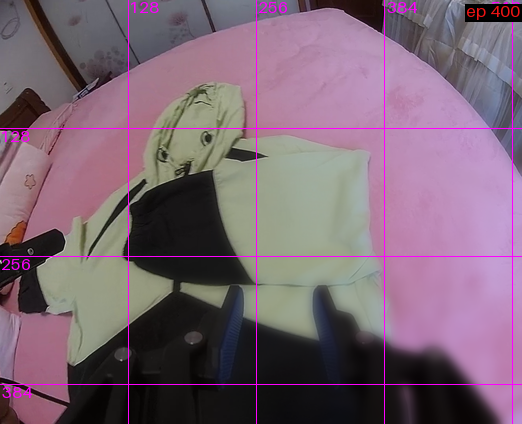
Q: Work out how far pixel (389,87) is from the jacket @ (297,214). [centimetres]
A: Measured point to point, pixel (389,87) and the jacket @ (297,214) are 38.2 centimeters apart.
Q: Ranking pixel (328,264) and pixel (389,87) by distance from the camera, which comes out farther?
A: For pixel (328,264) versus pixel (389,87), the deeper object is pixel (389,87).
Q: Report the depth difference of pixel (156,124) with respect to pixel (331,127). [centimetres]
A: The difference in camera distance, pixel (156,124) minus pixel (331,127), is 10.2 centimeters.
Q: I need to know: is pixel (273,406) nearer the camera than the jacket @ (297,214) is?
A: yes
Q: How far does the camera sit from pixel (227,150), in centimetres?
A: Looking through the camera, pixel (227,150) is about 40.0 centimeters away.
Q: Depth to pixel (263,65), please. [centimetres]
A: The camera's distance to pixel (263,65) comes out to 59.8 centimeters.
